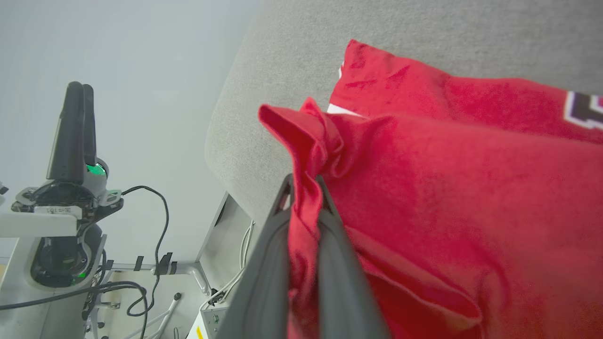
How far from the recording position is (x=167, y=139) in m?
0.699

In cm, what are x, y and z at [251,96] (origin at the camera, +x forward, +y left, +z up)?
(36.8, 7.7, 11.3)

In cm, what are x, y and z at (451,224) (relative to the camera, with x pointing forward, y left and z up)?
(13.1, -8.7, -3.3)

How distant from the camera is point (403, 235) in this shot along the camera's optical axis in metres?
0.143

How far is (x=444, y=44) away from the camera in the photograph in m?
0.160

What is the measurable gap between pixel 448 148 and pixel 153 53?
0.706 meters

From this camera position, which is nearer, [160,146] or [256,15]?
[256,15]

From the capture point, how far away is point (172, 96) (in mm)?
648

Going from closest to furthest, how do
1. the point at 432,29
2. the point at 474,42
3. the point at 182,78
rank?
the point at 474,42, the point at 432,29, the point at 182,78

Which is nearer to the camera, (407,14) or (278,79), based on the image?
(407,14)

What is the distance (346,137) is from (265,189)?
0.158m

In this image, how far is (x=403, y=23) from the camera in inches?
7.48

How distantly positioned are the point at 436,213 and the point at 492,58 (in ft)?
0.330

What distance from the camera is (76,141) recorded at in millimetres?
190

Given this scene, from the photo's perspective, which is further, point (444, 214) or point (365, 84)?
point (365, 84)

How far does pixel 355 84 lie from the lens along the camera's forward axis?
0.631 ft

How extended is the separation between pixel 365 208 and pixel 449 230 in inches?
1.96

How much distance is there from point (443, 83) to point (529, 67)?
4.4 cm

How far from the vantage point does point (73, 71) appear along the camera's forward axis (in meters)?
0.547

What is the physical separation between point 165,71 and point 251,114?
0.428 m

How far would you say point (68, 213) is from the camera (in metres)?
0.179

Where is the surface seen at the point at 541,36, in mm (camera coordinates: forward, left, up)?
(120, -135, 73)

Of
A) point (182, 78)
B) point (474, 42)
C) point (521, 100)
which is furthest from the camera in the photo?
point (182, 78)
